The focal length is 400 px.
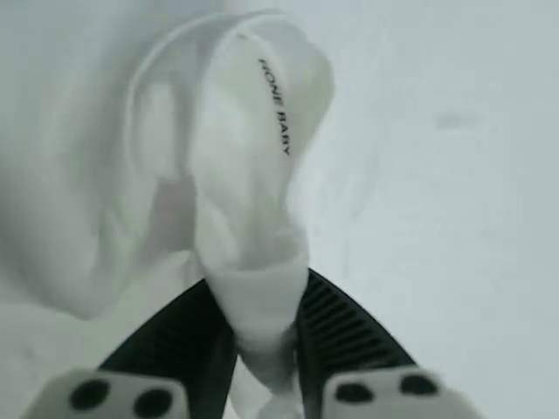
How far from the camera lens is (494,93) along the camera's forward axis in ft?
0.51

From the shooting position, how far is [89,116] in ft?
0.46

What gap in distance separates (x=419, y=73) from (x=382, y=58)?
1.6 cm

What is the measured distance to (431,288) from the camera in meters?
0.17

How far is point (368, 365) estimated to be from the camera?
8.4 centimetres

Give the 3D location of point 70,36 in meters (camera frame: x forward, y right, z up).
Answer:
(0.142, -0.073, 0.060)

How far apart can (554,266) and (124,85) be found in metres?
0.19

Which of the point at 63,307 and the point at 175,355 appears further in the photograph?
the point at 63,307

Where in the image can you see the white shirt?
[244, 175]

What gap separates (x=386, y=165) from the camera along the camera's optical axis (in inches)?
6.26

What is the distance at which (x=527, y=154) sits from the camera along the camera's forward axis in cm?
16.3

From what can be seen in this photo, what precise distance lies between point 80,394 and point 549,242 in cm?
18.4

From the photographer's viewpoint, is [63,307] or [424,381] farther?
[63,307]

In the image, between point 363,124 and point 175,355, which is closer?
point 175,355

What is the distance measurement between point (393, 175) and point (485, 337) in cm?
8.8

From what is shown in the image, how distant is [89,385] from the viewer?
7.4cm

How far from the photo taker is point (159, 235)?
0.489ft

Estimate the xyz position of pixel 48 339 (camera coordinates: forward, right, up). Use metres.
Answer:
(0.161, -0.091, -0.055)
